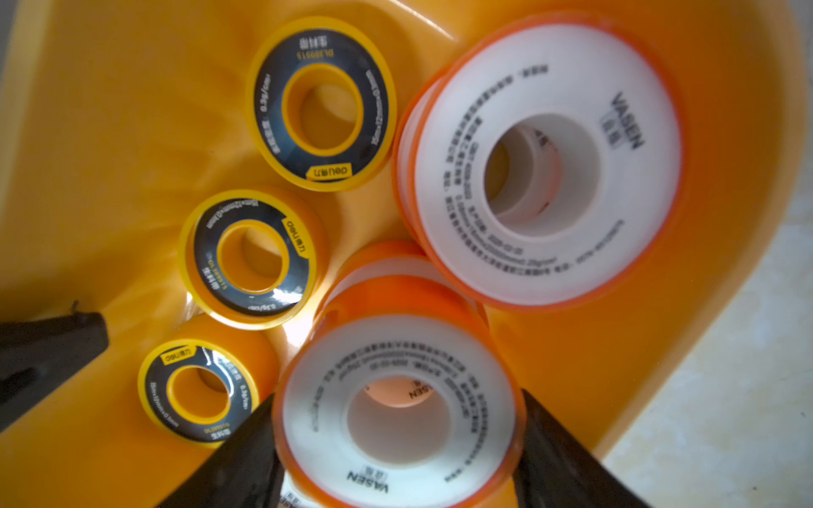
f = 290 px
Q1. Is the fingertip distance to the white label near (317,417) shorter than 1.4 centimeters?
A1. Nope.

